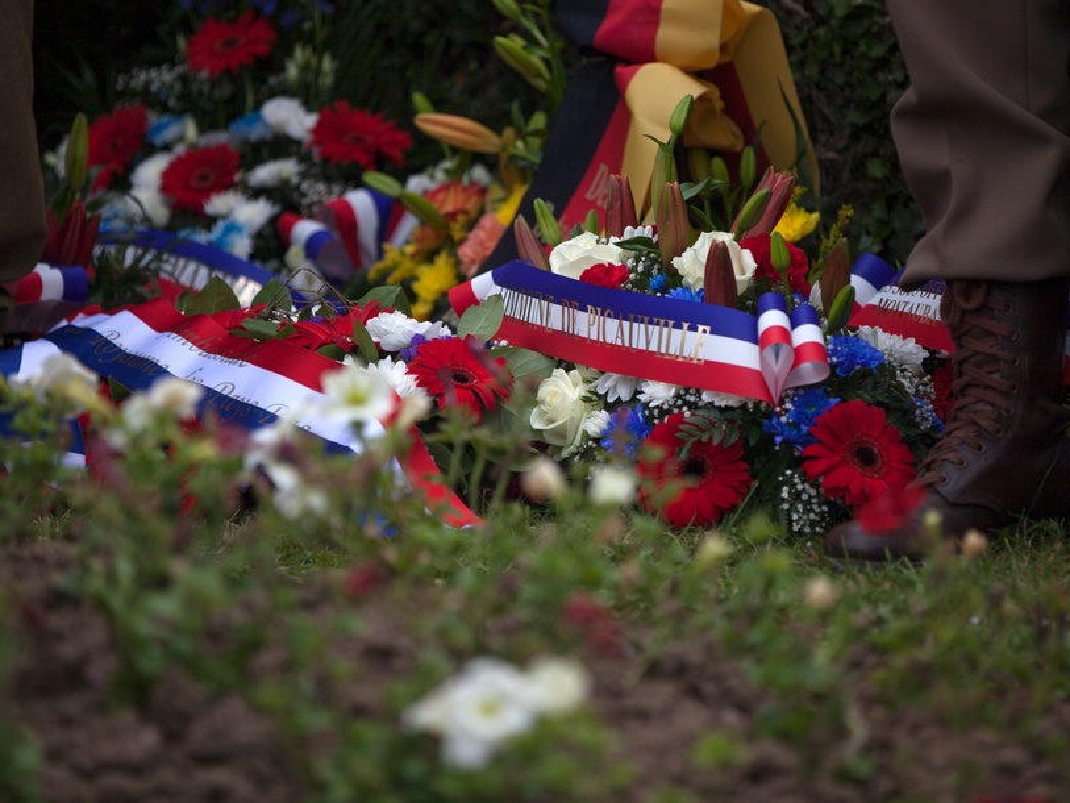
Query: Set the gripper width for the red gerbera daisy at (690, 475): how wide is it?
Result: 0.09 metres
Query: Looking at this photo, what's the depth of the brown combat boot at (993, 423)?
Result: 1.54 metres
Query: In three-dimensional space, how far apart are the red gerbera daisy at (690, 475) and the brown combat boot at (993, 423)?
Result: 0.26 metres
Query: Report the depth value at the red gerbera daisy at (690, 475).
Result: 1.66 metres
